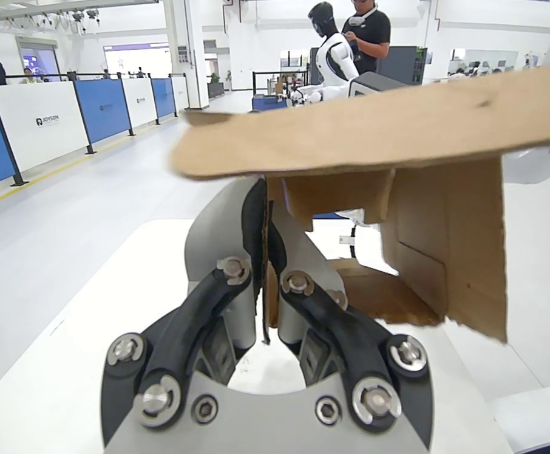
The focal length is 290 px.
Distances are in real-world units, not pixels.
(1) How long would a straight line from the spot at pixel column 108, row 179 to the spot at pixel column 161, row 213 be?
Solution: 120 cm.
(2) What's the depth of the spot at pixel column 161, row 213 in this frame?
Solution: 226 cm.
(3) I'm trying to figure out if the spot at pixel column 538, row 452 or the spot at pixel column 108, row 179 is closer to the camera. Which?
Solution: The spot at pixel column 538, row 452.
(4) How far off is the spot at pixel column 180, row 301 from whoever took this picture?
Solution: 49 cm.
